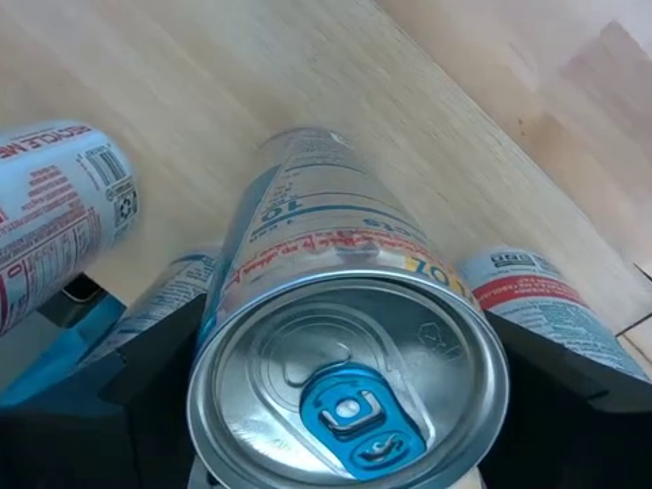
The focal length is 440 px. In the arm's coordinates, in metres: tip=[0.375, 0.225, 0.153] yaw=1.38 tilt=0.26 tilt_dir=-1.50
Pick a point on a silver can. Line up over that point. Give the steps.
Silver can: at (340, 356)
Where the gripper would land: (332, 319)
Gap right in the image ~ 0.007 m
Gap up in the image ~ 0.017 m, ignoring height (the point only appears below the landing spot because of the viewpoint)
Image right, in the arm's axes = (cos(yaw), sin(yaw)) = (cos(1.38), sin(1.38)) = (0.190, 0.982)
Image up, in the arm's axes = (-sin(yaw), cos(yaw)) = (-0.982, 0.190)
Move = gap right * image right + gap up * image up = 0.007 * (0.190, 0.982) + 0.017 * (-0.982, 0.190) = (-0.015, 0.010) m
Target = tip + move = (0.375, 0.225) + (-0.015, 0.010) = (0.360, 0.235) m
Distance to move = sqrt((-0.015)**2 + 0.010**2) = 0.018 m
Lined up before the move (within 0.02 m)? 0.018 < 0.02, so yes
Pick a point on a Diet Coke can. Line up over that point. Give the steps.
Diet Coke can: at (4, 216)
Where the gripper would land: (332, 319)
Gap right in the image ~ -0.104 m
Gap up in the image ~ 0.015 m
Image right, in the arm's axes = (cos(yaw), sin(yaw)) = (cos(1.38), sin(1.38)) = (0.190, 0.982)
Image up, in the arm's axes = (-sin(yaw), cos(yaw)) = (-0.982, 0.190)
Move = gap right * image right + gap up * image up = -0.104 * (0.190, 0.982) + 0.015 * (-0.982, 0.190) = (-0.034, -0.099) m
Target = tip + move = (0.375, 0.225) + (-0.034, -0.099) = (0.341, 0.126) m
Distance to move = sqrt((-0.034)**2 + (-0.099)**2) = 0.105 m
Lined up before the move (within 0.02 m)? 0.105 >= 0.02, so no
